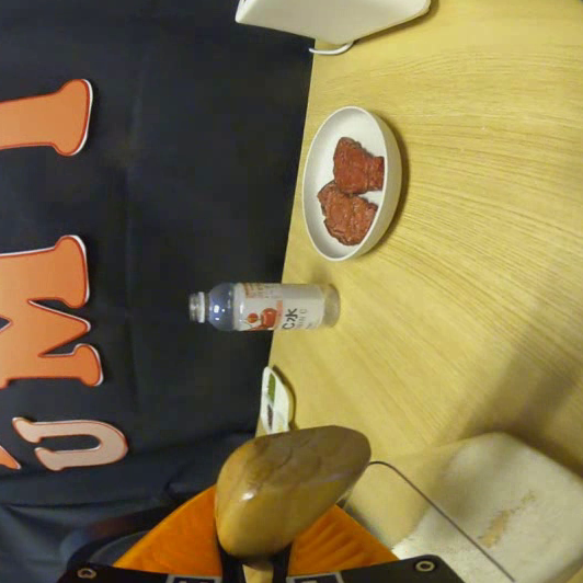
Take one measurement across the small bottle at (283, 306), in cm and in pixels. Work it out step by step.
Real size: about 18.9 cm
Edge pixels: (189, 306), (339, 306)
Apparent size = 339 - 189 = 150 px
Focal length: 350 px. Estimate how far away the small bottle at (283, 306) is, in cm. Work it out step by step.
Depth = focal length * real size / apparent size = 350 * 18.9 / 150 = 44.1 cm
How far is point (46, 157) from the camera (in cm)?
46.2
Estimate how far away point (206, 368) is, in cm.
81.2
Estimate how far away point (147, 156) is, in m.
0.511
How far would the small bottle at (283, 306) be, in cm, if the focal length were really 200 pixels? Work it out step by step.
Depth = focal length * real size / apparent size = 200 * 18.9 / 150 = 25.2 cm
